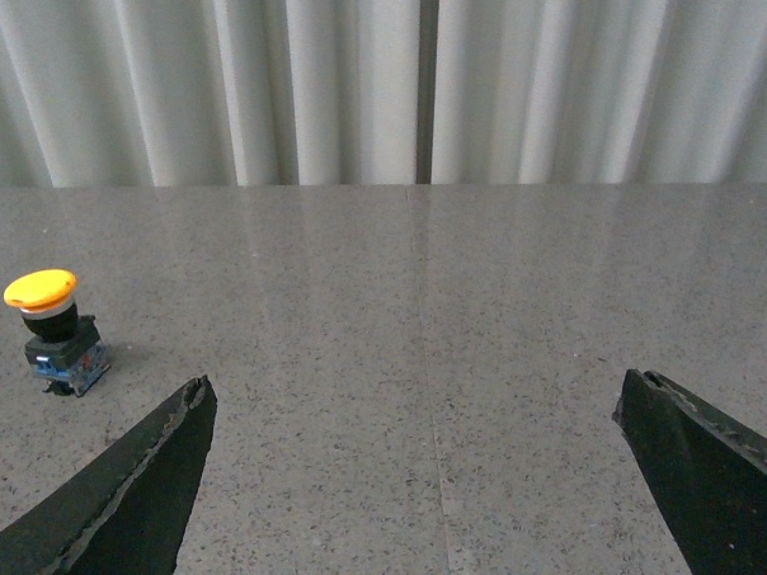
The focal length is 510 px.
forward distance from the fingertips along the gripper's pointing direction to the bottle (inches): not in view
